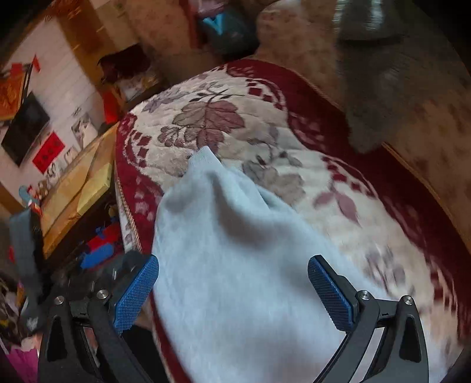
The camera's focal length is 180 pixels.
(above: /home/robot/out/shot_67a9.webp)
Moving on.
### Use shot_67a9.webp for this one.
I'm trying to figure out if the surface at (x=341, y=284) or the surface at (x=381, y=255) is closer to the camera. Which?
Between the surface at (x=341, y=284) and the surface at (x=381, y=255), the one more in the foreground is the surface at (x=341, y=284).

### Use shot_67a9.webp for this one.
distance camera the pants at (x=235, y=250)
The depth of the pants at (x=235, y=250) is 7.2 in.

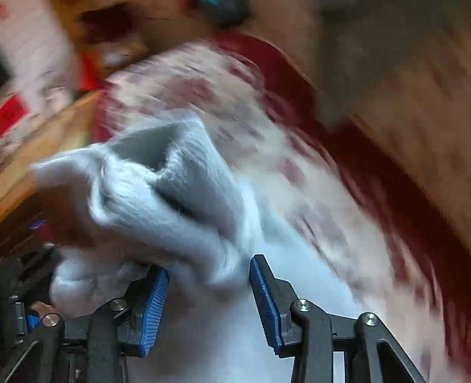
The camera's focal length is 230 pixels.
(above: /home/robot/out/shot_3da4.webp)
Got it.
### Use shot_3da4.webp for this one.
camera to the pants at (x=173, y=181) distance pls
Measured from the camera, the pants at (x=173, y=181) is 3.6 in away.

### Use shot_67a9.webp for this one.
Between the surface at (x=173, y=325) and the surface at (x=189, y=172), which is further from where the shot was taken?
Of the surface at (x=189, y=172) and the surface at (x=173, y=325), the one farther from the camera is the surface at (x=189, y=172).

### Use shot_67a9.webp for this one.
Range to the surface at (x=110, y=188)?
Looking through the camera, the surface at (x=110, y=188) is about 19.0 in away.

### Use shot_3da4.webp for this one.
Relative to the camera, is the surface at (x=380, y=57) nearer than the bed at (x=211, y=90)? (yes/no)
Yes.

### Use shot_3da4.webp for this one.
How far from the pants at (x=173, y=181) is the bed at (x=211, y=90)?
Taking depth into account, the bed at (x=211, y=90) and the pants at (x=173, y=181) are 17.3 in apart.

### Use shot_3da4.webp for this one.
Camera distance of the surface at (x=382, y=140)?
The depth of the surface at (x=382, y=140) is 12.4 in.

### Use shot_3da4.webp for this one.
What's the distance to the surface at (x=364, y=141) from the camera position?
The surface at (x=364, y=141) is at a depth of 13.4 in.

